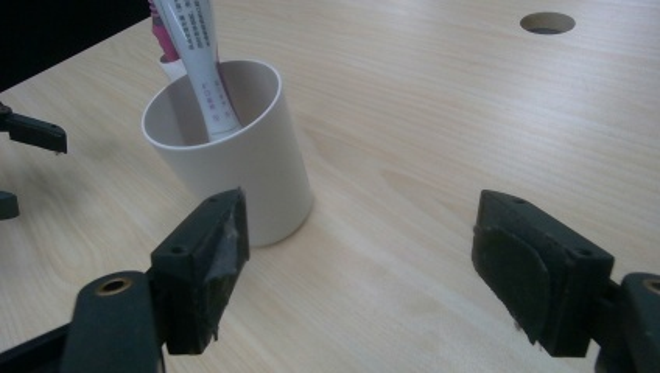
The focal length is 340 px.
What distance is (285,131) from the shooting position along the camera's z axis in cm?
18.2

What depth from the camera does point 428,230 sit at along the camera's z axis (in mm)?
218

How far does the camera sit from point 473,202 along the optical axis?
0.225 m

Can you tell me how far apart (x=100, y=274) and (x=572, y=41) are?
17.79 inches

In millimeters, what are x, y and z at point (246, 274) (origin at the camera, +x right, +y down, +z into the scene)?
(-53, 57, 219)

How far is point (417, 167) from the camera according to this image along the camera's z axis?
25.3cm

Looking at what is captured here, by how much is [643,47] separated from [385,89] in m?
0.229

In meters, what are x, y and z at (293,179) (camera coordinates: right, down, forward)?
(-0.022, -0.004, 0.205)

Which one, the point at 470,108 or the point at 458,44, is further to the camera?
the point at 458,44

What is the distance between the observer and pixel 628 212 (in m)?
0.203

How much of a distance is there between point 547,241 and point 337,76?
30.6 cm

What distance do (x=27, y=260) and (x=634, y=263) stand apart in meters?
0.406

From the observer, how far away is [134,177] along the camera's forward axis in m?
0.298

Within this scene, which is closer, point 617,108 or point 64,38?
point 617,108

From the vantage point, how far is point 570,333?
68mm

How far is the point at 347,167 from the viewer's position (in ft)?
0.869

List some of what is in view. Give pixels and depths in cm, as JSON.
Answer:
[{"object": "cup", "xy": [226, 156], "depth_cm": 16.1}]

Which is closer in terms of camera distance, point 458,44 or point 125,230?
point 125,230
